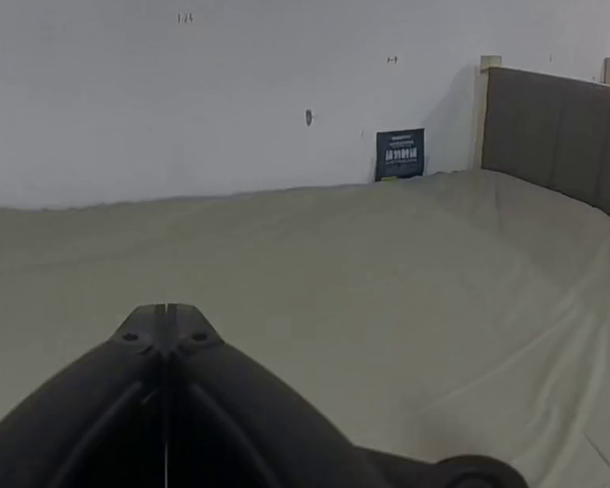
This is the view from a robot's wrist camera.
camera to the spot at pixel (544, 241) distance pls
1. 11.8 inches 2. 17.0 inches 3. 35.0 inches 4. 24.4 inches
3
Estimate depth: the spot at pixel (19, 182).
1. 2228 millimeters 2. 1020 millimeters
2
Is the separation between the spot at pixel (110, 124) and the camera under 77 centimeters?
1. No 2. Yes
1
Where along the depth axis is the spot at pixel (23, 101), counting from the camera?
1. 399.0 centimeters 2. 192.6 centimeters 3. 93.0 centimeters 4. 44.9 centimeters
3
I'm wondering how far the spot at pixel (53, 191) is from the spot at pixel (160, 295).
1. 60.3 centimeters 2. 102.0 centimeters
1
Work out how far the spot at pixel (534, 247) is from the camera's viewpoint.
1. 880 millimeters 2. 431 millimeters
1
